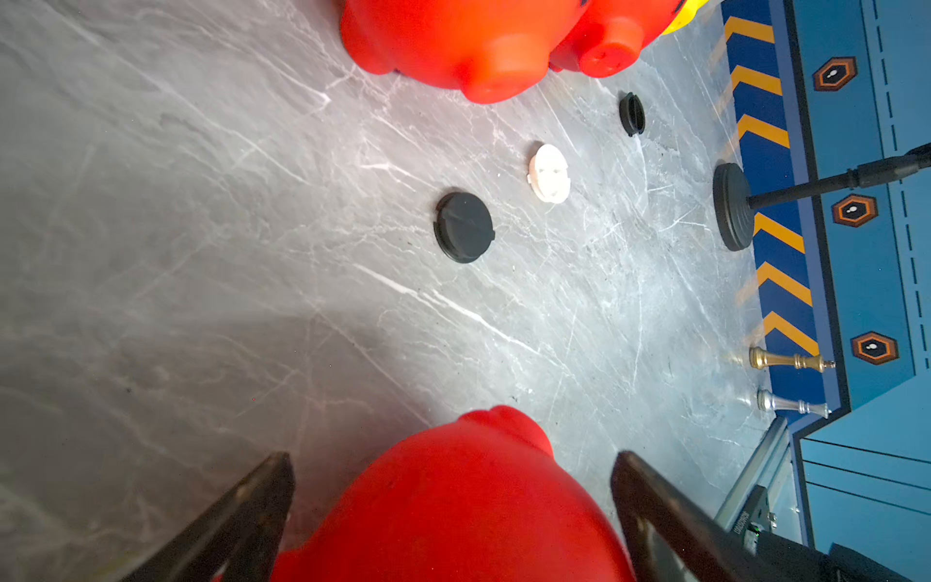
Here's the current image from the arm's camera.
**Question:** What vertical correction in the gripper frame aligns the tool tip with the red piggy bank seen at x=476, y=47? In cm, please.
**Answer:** 10.6 up

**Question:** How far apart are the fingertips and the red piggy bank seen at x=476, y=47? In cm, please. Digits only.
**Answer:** 12.8

